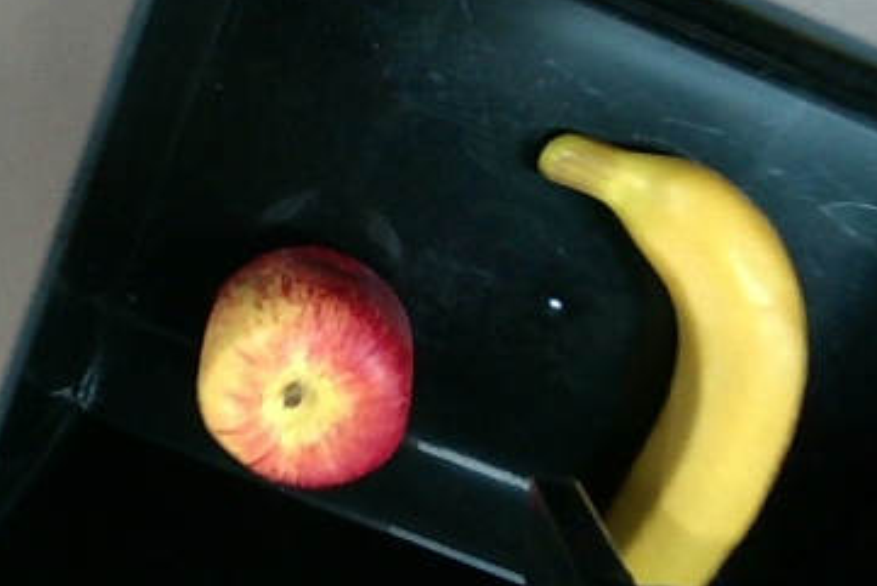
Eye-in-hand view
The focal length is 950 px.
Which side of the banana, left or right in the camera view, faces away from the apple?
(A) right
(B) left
A
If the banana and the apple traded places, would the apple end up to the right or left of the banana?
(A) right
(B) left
A
